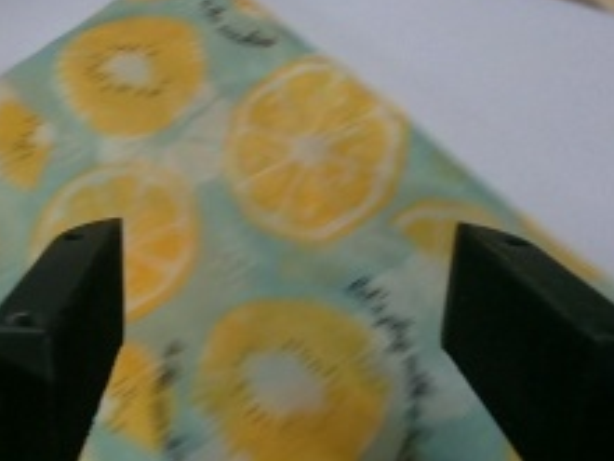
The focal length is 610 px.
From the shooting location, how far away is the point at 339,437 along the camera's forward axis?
0.138m

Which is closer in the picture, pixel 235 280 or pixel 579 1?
pixel 235 280

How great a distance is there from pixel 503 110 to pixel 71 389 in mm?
158

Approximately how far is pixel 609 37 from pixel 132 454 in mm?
189

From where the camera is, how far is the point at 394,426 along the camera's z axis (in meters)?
0.140

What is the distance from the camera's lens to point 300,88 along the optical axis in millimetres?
190

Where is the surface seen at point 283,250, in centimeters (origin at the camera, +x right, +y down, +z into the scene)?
(-0.7, 0.5, 16.4)

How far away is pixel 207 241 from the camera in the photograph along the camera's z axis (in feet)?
0.539

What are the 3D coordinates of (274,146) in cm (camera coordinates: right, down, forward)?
(-1.0, -2.5, 18.1)

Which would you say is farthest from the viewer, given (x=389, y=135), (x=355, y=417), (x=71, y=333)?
(x=389, y=135)

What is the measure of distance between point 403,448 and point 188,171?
94 mm

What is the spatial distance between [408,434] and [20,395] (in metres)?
0.096

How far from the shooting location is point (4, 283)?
6.26 inches

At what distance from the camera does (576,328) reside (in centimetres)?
7.6

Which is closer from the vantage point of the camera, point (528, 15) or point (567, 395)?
point (567, 395)

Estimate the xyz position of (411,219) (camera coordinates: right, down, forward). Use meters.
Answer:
(0.028, -0.003, 0.169)

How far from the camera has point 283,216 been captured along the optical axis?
16.9cm

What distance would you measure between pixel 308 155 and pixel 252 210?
0.024 m

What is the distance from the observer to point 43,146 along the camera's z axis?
0.586 ft

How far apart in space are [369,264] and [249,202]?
3.8 cm

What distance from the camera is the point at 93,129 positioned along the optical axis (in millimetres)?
182

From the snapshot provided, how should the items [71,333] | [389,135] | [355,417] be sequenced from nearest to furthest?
1. [71,333]
2. [355,417]
3. [389,135]

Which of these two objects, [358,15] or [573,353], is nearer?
[573,353]
